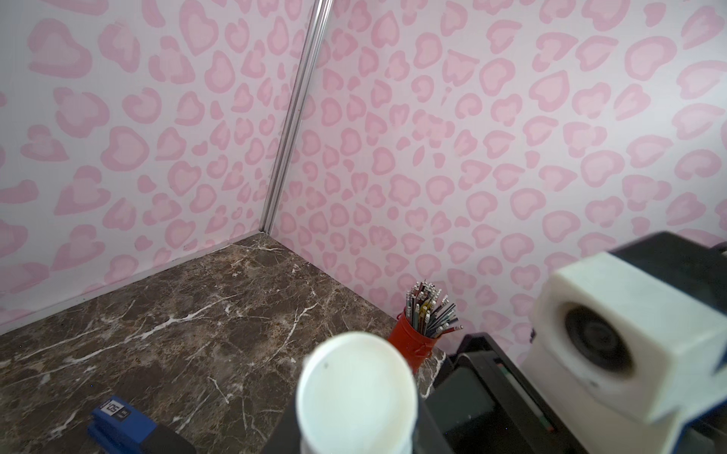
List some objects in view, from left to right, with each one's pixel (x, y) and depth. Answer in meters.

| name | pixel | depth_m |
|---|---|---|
| blue stapler | [118, 427] | 0.296 |
| red bucket | [415, 347] | 0.538 |

